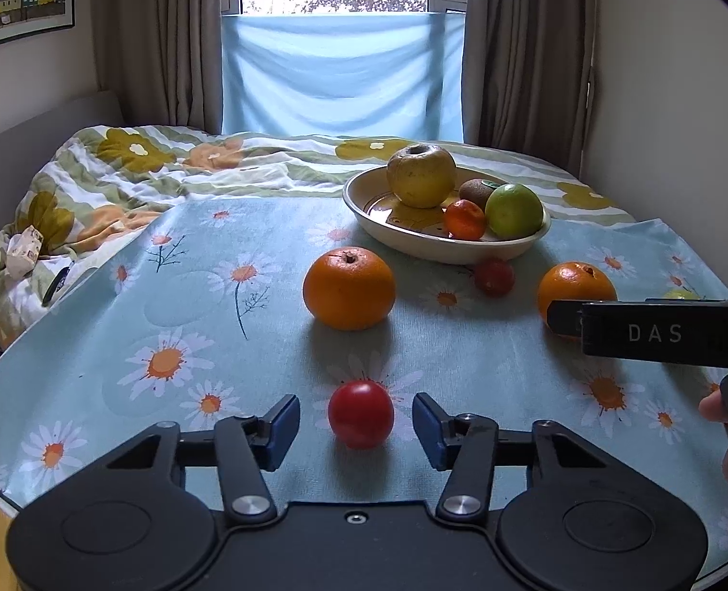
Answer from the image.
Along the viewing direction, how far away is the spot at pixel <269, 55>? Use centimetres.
134.5

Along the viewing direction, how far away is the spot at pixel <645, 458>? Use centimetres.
14.5

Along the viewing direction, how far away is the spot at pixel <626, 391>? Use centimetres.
18.6

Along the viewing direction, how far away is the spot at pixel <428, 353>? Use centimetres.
21.6

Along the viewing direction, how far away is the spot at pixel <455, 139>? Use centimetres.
157.6

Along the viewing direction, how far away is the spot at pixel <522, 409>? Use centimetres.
18.2

